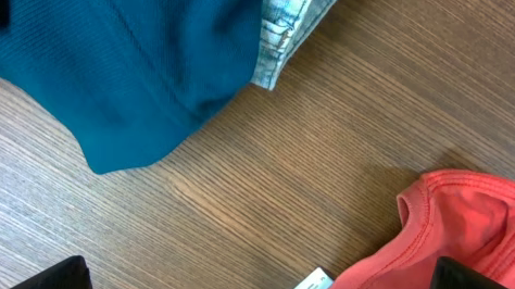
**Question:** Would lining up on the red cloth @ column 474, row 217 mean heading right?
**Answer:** Yes.

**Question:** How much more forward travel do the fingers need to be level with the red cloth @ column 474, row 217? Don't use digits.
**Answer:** Eleven centimetres.

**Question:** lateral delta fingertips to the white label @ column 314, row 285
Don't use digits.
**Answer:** Right three centimetres.

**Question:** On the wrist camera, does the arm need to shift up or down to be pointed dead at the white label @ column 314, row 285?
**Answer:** Down.

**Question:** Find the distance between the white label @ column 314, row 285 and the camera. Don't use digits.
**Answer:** Twenty-four centimetres.

